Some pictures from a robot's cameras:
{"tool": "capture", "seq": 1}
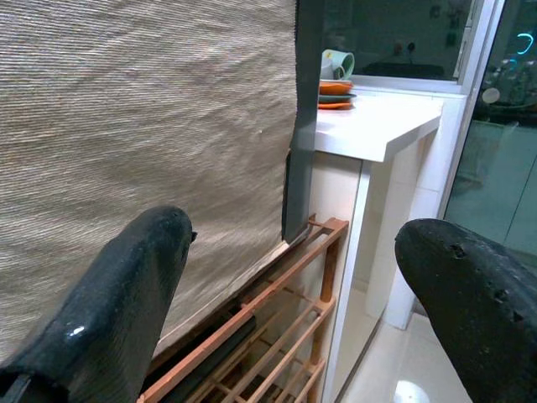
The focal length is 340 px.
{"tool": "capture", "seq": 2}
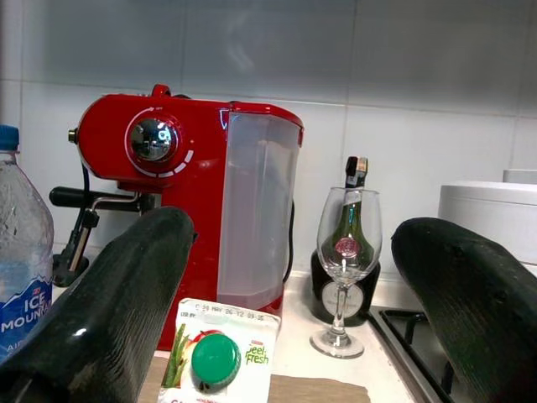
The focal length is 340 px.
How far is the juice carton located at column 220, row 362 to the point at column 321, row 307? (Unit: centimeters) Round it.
Approx. 30 cm
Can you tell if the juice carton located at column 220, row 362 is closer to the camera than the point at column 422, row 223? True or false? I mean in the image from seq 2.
False
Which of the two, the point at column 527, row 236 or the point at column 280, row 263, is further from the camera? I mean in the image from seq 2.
The point at column 280, row 263
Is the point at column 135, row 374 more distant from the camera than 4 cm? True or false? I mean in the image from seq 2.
True
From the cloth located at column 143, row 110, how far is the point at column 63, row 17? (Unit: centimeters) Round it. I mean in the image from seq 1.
Approx. 7 cm
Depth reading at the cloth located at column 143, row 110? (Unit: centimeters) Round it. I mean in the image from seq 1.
Approx. 23 cm
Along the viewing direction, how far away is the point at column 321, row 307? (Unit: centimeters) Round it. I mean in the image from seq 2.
Approx. 48 cm
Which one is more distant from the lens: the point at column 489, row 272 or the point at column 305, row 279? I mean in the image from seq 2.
The point at column 305, row 279
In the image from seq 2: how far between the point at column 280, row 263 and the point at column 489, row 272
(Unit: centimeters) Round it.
Approx. 36 cm
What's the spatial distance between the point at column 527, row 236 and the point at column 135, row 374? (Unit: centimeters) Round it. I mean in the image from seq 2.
Approx. 39 cm
